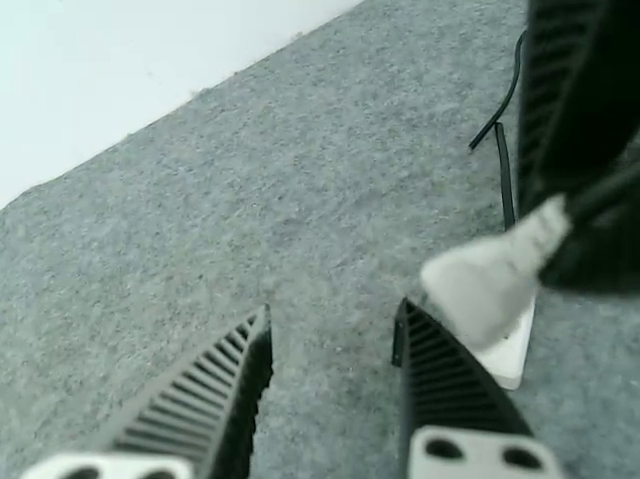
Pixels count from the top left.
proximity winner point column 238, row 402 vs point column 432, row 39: point column 238, row 402
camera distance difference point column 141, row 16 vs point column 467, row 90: 5.3 centimetres
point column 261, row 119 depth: 40.3 centimetres
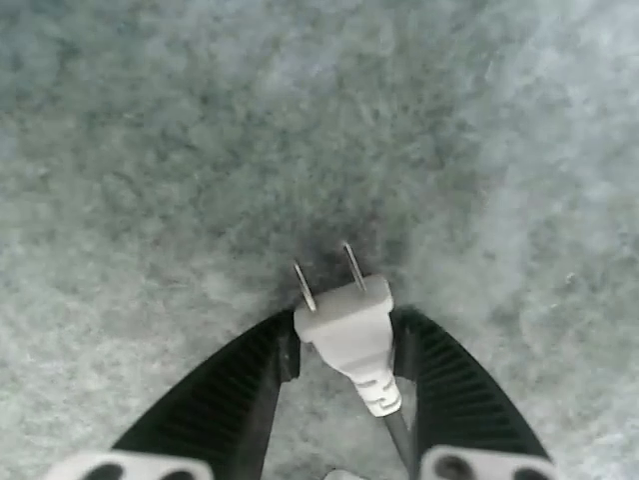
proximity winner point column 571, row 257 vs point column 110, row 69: point column 110, row 69
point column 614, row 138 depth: 10.8 centimetres
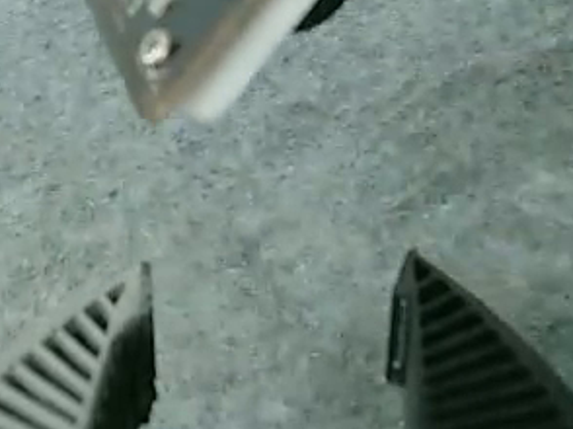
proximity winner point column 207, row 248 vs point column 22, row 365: point column 22, row 365
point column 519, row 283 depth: 24.6 centimetres
